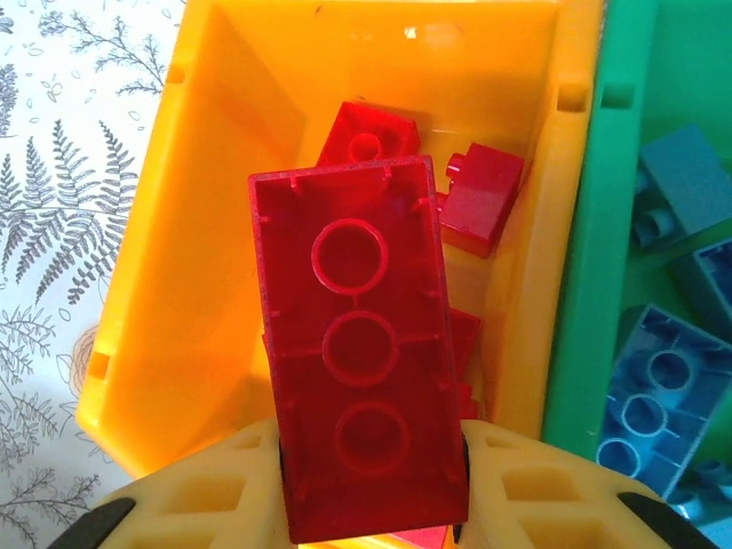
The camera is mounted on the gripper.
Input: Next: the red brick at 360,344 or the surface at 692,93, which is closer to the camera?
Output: The red brick at 360,344 is closer to the camera.
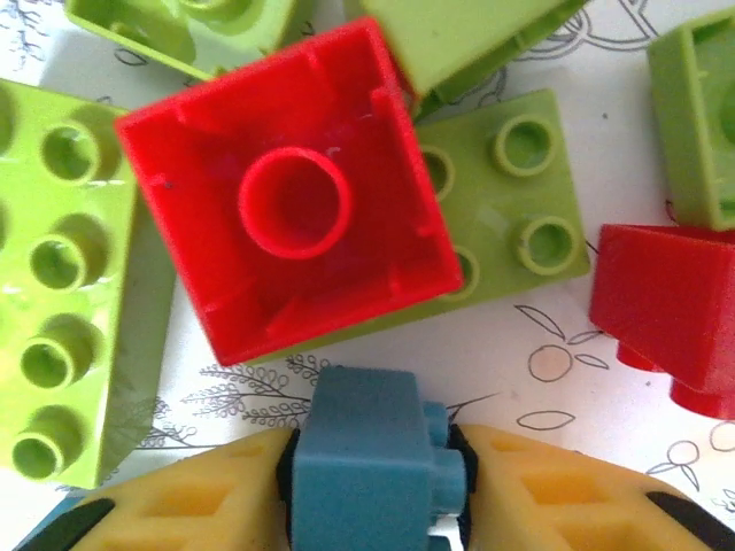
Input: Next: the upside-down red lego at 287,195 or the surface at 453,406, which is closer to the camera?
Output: The upside-down red lego at 287,195 is closer to the camera.
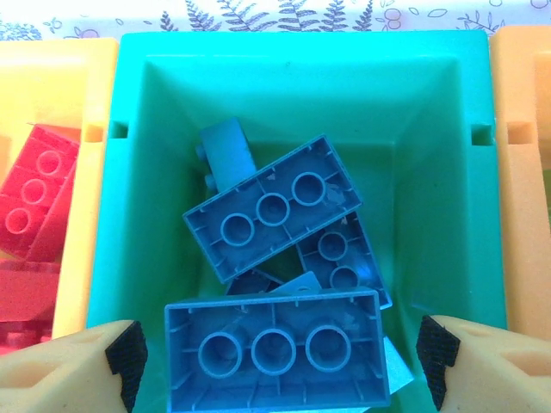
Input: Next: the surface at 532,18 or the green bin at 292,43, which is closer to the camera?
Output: The green bin at 292,43 is closer to the camera.
